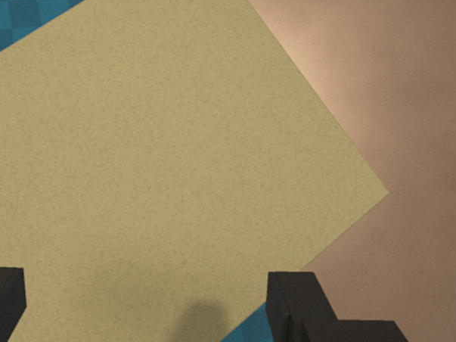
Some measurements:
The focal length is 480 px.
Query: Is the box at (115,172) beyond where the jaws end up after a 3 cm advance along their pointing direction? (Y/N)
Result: Y
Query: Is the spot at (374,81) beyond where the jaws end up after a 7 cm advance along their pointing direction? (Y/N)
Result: Y
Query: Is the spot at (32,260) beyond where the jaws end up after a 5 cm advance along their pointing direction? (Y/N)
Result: N
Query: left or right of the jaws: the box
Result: left
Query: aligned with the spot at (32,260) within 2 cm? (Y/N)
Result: N
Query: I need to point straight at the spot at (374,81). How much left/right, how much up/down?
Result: 11.4 cm right, then 4.2 cm up
